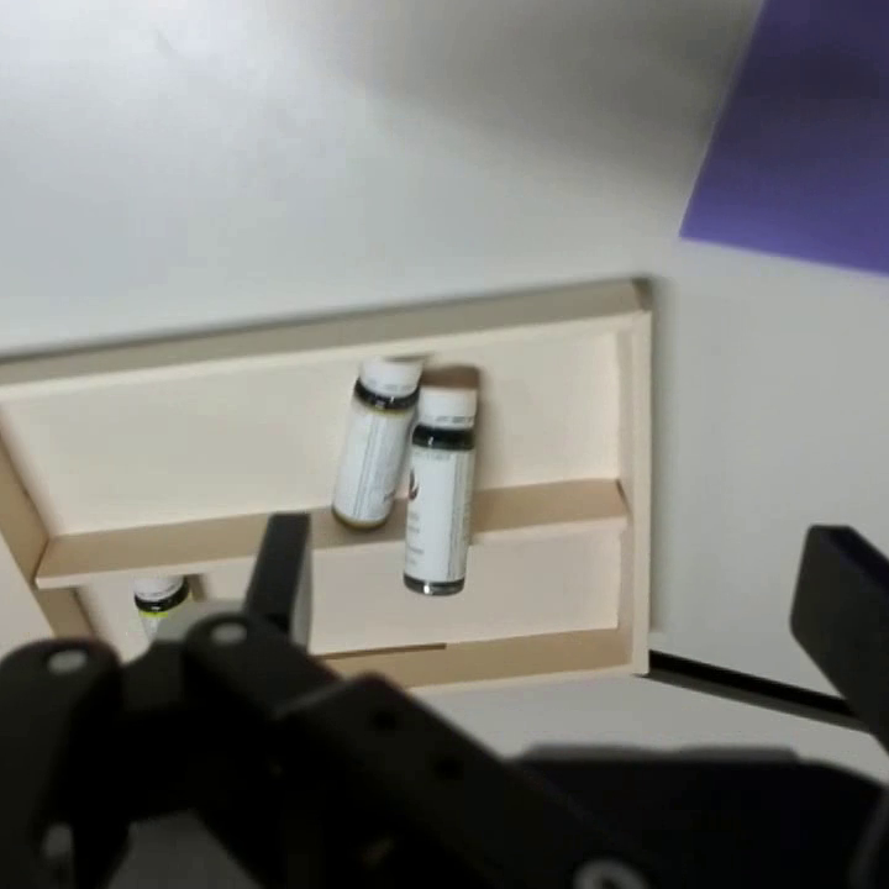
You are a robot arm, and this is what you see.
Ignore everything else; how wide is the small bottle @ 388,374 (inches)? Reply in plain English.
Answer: Something like 0.9 inches.
